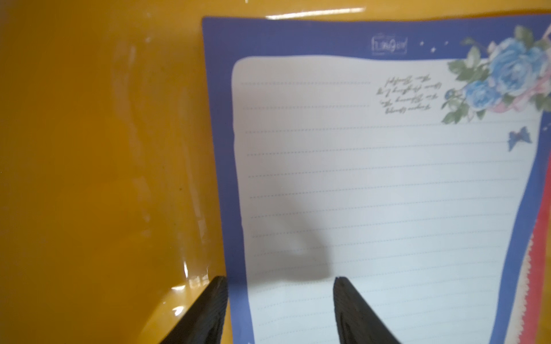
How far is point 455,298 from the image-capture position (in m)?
0.115

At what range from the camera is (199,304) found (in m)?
0.073

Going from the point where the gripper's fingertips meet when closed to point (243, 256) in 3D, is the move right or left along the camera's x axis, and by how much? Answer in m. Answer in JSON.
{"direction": "left", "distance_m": 0.018}

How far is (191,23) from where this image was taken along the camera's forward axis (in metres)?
0.076

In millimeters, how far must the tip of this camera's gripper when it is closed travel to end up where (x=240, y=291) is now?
22

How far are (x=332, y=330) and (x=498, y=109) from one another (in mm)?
139

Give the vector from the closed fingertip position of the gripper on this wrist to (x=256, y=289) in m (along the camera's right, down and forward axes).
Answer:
(-0.011, 0.006, 0.007)

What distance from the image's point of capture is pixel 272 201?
3.69 inches

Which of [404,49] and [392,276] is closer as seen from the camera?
[404,49]

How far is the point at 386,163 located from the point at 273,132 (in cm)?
5.7

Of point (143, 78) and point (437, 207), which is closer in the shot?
point (143, 78)

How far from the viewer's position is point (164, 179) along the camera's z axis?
87 mm

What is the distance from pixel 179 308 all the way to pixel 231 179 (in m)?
0.071

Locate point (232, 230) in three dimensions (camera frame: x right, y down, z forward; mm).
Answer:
(-22, 25, 95)

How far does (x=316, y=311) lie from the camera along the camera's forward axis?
0.108 meters

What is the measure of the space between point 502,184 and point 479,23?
77mm

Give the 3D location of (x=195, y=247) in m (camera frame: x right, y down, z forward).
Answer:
(-0.040, 0.033, 0.095)

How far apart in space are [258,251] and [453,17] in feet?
0.435

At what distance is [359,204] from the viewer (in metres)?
0.097

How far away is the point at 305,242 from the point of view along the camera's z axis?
100 mm

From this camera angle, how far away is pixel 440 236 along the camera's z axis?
0.104 metres

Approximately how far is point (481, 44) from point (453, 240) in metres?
0.091

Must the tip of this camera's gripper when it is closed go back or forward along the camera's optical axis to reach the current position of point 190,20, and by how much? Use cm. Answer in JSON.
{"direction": "back", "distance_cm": 2.0}

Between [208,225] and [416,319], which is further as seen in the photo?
[416,319]

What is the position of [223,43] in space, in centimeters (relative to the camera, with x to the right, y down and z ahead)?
(-2.2, -5.0, 7.8)
